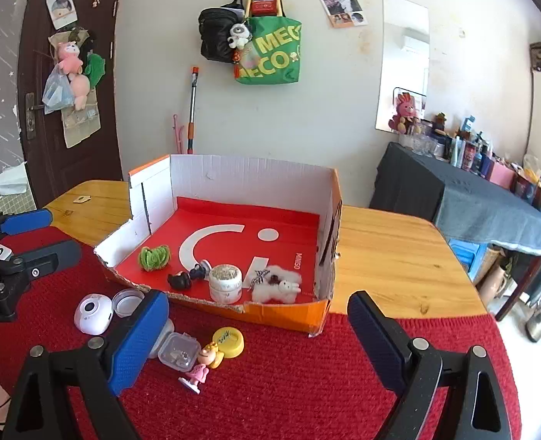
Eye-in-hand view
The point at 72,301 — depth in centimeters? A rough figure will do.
approx. 21 cm
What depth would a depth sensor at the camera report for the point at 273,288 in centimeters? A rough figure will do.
approx. 24 cm
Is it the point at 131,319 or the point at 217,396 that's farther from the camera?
the point at 217,396
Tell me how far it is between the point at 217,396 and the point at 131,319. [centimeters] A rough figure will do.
approx. 13 cm
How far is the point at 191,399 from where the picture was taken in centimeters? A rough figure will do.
approx. 15 cm
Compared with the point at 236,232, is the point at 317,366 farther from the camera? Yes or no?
no
